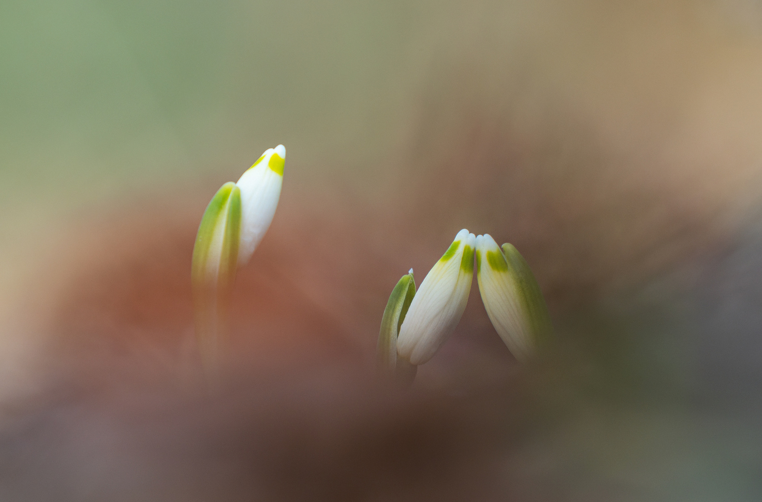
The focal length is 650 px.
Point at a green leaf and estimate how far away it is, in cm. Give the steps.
Pixel: (530, 295)
Edge pixels: (508, 243), (547, 341)
Size in the image = √((547 - 508)² + (341 - 243)²) = 105 px
Real size ≈ 1.6 cm
Distance = focal length × real size / size in the image = 650 × 1.6 / 105 = 9.9 cm
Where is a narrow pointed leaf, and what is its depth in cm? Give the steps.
Pixel: (394, 321)
Edge pixels: (382, 367), (410, 271)
Size in the image = √((410 - 382)² + (367 - 271)²) = 100 px
Real size ≈ 1.6 cm
Distance = focal length × real size / size in the image = 650 × 1.6 / 100 = 10.4 cm
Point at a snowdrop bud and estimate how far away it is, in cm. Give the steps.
Pixel: (438, 302)
Edge pixels: (408, 361), (472, 234)
Size in the image = √((472 - 408)² + (361 - 234)²) = 142 px
Real size ≈ 2.2 cm
Distance = focal length × real size / size in the image = 650 × 2.2 / 142 = 10.1 cm
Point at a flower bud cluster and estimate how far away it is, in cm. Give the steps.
Pixel: (452, 299)
Edge pixels: (382, 326), (536, 282)
Size in the image = √((536 - 382)² + (326 - 282)²) = 160 px
Real size ≈ 2.4 cm
Distance = focal length × real size / size in the image = 650 × 2.4 / 160 = 9.8 cm
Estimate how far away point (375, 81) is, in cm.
13.5
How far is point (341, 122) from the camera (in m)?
0.138
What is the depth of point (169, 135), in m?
0.139
